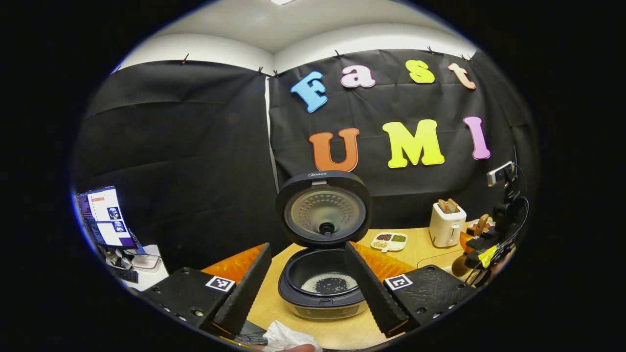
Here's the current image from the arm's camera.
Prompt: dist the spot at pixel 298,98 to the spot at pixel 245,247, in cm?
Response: 117.2 cm

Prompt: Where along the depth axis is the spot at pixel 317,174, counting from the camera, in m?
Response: 0.300 m

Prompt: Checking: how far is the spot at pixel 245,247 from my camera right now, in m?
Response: 0.839 m

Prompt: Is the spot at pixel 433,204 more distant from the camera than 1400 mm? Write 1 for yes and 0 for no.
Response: 0

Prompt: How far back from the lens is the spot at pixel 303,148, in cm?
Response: 94.3 cm

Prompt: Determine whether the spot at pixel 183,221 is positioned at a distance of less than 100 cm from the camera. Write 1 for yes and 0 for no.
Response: 1

